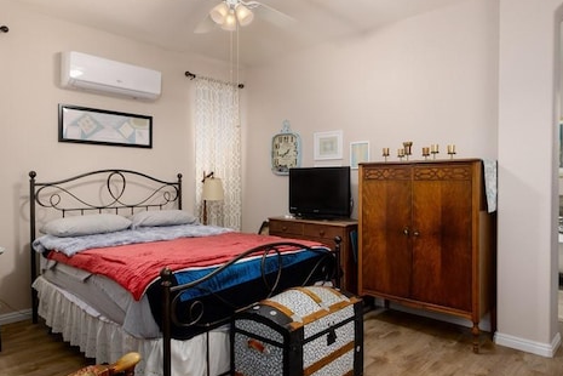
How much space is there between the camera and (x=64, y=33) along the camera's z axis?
3.83 m

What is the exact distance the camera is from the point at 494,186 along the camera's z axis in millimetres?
3107

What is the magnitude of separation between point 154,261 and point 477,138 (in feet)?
9.25

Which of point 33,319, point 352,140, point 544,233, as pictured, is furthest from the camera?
point 352,140

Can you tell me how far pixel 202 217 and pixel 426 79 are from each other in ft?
9.50

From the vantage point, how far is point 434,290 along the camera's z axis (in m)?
3.15

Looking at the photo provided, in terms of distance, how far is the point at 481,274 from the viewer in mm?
3006

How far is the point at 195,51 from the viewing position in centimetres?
475

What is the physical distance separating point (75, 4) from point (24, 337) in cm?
284

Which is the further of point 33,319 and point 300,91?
point 300,91

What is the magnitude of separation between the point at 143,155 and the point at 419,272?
309cm

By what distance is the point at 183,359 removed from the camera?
206 cm

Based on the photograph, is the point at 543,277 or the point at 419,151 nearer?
the point at 543,277

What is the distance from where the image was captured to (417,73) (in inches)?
151

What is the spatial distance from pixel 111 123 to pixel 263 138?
6.08ft

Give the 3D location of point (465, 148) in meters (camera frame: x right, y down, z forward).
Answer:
(1.60, -0.34, 3.53)

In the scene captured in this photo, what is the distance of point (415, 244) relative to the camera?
326 cm

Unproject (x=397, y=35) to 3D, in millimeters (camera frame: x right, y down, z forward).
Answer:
(1116, -1456, 3955)

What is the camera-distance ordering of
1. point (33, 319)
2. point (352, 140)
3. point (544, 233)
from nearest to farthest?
point (544, 233), point (33, 319), point (352, 140)

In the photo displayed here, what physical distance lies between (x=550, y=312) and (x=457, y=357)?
750 mm

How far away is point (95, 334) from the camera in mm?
2536

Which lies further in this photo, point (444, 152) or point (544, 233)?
point (444, 152)

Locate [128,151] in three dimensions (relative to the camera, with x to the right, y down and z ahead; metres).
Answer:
(-1.65, -0.39, 4.28)
